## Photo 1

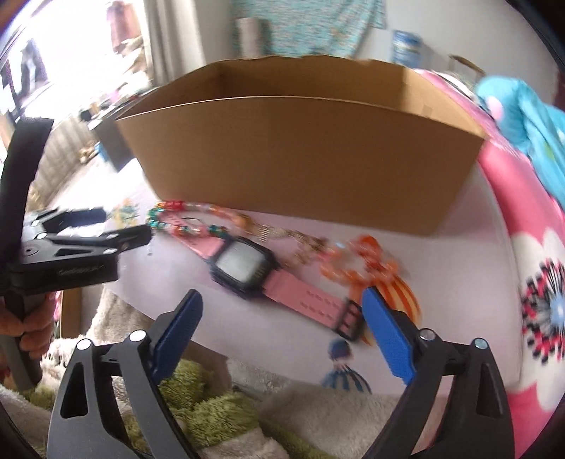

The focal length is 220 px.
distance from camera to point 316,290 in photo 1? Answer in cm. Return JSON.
{"answer_cm": 17}
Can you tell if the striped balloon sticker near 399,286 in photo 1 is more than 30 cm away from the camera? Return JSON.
{"answer": false}
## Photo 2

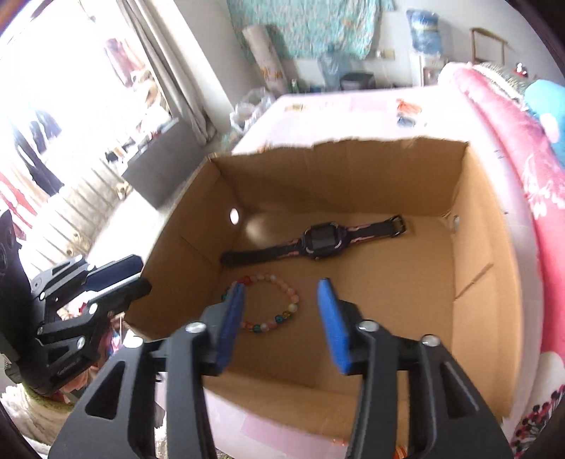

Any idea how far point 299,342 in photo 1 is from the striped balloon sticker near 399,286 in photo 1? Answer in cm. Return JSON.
{"answer_cm": 10}
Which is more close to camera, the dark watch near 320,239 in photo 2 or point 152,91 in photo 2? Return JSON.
{"answer": "dark watch near 320,239 in photo 2"}
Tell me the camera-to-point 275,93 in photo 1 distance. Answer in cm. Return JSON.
{"answer_cm": 29}
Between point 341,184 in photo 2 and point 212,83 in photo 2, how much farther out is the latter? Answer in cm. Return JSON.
{"answer_cm": 108}
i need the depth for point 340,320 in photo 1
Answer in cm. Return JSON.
{"answer_cm": 16}
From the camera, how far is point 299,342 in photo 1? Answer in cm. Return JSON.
{"answer_cm": 16}
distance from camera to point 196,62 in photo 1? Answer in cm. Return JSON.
{"answer_cm": 123}
